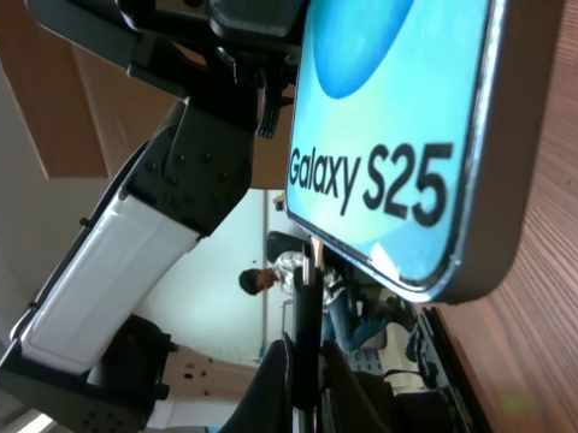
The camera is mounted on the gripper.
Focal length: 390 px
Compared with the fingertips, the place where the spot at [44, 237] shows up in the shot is higher.
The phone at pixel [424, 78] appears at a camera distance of 4.3 centimetres.
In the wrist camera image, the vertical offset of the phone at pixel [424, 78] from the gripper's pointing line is 6.7 centimetres up.
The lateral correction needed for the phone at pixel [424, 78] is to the right.
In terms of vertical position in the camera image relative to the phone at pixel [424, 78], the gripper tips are further down.
